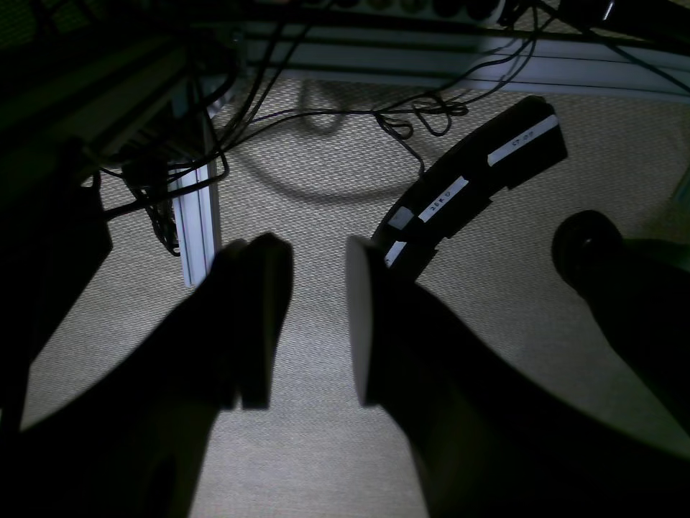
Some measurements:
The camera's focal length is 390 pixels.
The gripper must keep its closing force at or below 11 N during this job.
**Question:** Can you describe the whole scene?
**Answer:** The view is a dimly lit grey woven-textured surface with metal rails along the top and at the left, and thin dark cables tangled near them. A dark, segmented object with pale labels lies right of centre, and other dark equipment sits around the edges. Two blurry dark gripper fingers reach in from the bottom.

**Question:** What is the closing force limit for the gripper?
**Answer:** The closing force limit is 11 N.

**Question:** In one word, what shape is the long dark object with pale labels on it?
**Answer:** Curved

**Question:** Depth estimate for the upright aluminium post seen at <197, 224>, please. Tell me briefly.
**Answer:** Around 539 mm.

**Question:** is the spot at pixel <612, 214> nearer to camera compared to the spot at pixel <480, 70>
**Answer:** No.

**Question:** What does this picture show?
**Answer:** It shows a gripper's dark fingers over a grey textured surface, with cables, metal rails and a dark labelled object in dim light.

